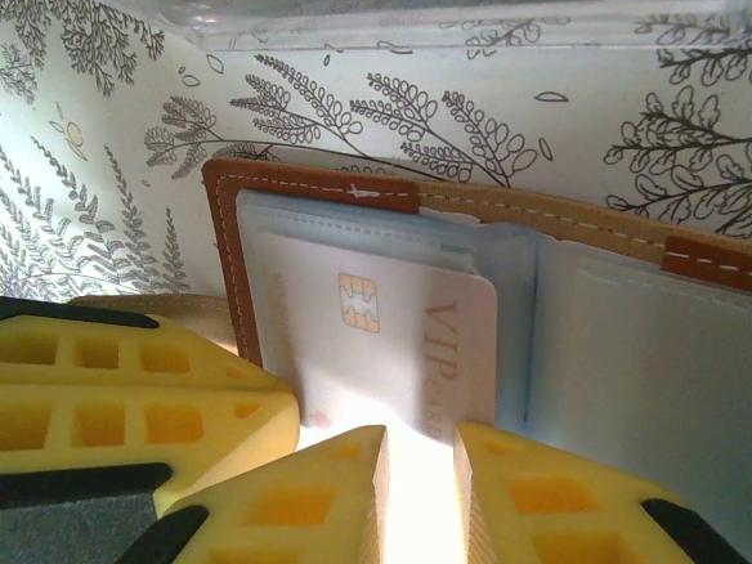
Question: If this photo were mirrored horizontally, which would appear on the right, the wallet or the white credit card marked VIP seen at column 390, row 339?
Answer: the white credit card marked VIP

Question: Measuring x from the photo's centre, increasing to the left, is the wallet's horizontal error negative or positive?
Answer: negative

